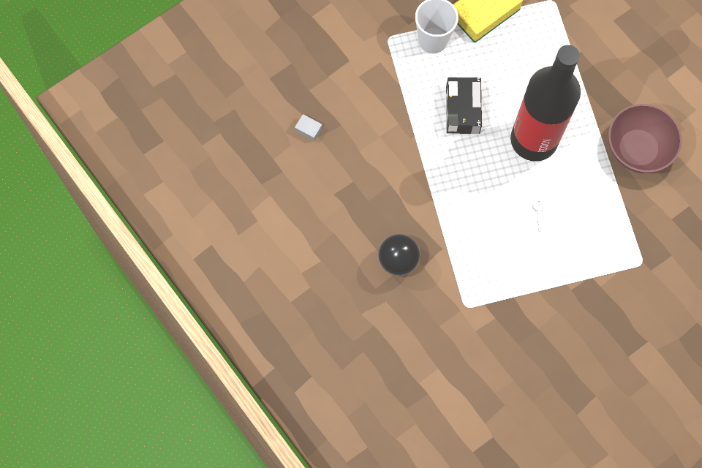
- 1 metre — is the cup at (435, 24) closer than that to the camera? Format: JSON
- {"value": false}
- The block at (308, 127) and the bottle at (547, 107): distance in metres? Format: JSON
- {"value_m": 0.39}
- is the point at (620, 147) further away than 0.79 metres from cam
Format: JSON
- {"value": true}
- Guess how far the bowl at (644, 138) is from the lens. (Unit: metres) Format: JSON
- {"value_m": 1.91}
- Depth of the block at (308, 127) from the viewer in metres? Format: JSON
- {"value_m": 1.89}
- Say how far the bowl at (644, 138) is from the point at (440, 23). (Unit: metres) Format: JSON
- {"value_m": 0.37}
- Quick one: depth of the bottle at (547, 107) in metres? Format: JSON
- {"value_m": 1.71}
